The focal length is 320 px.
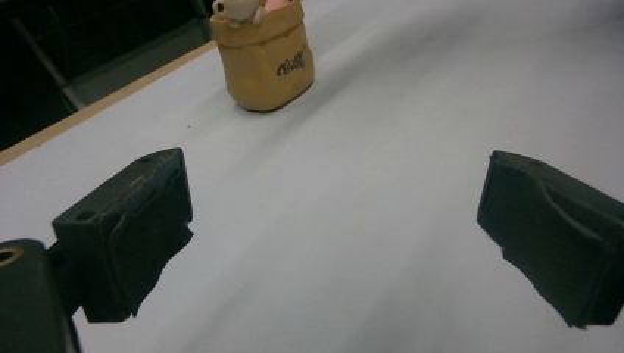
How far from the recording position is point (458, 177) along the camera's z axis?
18.9 centimetres

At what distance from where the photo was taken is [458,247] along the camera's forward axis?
0.512ft

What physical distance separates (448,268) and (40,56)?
166.0 cm

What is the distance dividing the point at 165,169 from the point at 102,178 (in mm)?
223

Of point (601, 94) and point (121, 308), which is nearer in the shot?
point (121, 308)

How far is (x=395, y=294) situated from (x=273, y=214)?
8.6 cm

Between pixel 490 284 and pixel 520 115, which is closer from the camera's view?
pixel 490 284

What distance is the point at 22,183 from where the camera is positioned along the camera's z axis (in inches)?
11.15

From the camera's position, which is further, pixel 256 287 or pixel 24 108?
pixel 24 108

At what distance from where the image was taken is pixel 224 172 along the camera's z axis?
0.24m

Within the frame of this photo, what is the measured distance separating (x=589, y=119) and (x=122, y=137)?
0.38 meters

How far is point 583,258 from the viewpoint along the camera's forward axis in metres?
0.06

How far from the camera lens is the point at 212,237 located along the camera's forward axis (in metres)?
0.19

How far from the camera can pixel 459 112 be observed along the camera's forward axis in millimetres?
234

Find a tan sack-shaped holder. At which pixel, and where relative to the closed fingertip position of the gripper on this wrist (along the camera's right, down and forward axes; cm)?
[267, 62], offset (-4.6, -9.4, 14.5)

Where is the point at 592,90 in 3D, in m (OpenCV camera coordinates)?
(0.197, -0.061, 0.223)

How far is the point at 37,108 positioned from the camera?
1.30 m

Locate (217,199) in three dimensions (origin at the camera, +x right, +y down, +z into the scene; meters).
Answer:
(-0.064, 0.015, 0.216)
